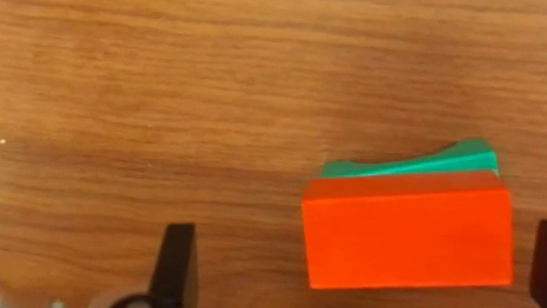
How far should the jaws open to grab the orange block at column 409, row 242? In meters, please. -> 0.036 m
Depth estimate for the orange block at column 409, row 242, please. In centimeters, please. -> 19.2 cm
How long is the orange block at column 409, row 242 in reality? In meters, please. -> 0.062 m
